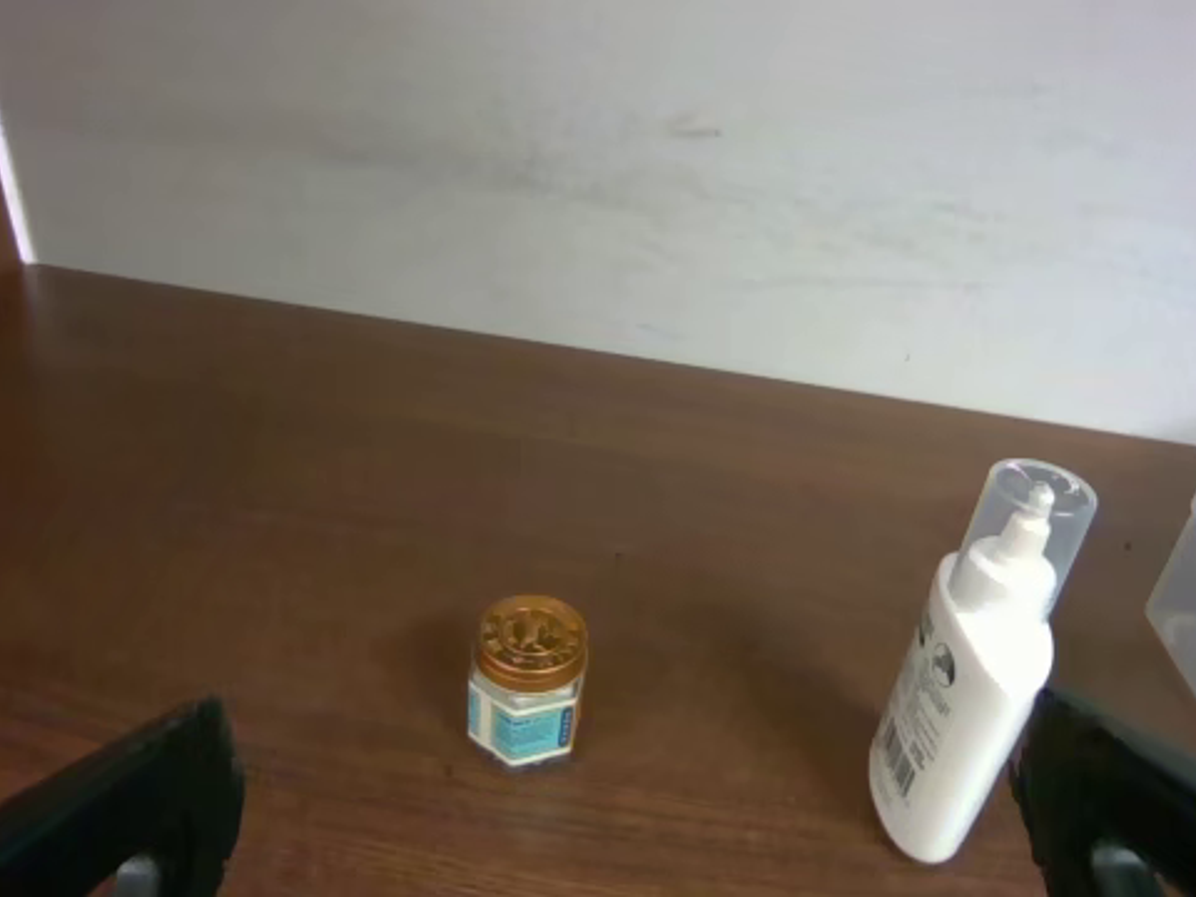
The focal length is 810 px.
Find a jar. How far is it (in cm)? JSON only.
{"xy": [531, 646], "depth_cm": 27.6}
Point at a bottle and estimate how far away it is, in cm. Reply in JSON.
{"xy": [975, 671], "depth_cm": 23.1}
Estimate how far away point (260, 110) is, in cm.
59.4
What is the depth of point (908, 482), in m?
0.517
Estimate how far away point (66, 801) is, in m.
0.069
